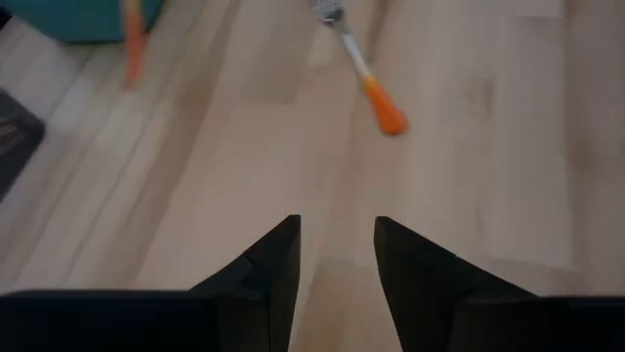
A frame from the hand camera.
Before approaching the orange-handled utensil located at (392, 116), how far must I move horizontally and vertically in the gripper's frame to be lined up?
right by 43 mm, then up by 21 mm
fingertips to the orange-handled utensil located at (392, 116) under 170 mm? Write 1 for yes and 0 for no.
1
